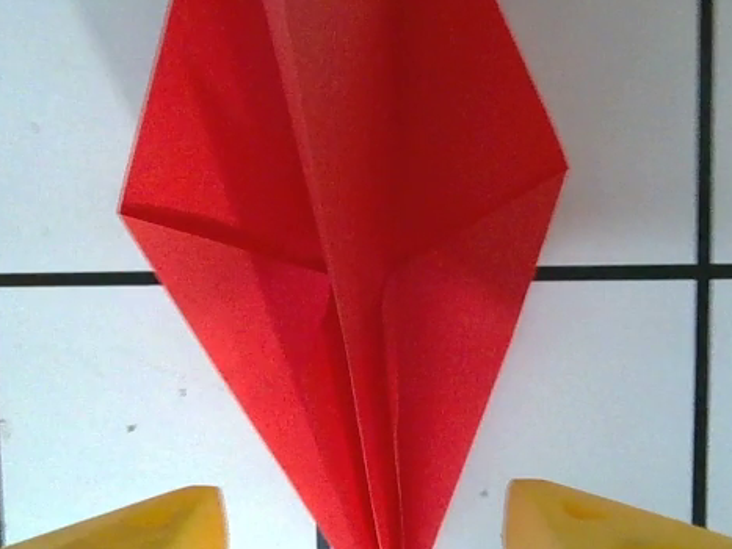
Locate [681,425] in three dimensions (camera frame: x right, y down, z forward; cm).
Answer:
(8.2, 3.9, 16.2)

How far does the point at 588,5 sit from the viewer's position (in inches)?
6.28

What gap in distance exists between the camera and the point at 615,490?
6.44 inches

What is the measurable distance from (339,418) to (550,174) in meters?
0.073

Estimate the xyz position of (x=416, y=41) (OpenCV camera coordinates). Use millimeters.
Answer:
(11, -52, 140)

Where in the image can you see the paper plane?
(350, 236)

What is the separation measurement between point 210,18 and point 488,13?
0.068 metres

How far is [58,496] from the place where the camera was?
0.584 ft

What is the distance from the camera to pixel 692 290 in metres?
0.160

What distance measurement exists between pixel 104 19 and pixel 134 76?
0.018m

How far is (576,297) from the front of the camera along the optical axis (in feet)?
0.534

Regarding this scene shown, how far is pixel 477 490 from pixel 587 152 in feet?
0.307

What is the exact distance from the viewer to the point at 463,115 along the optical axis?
142 mm

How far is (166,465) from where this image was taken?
0.572 ft

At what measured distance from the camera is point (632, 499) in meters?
0.163
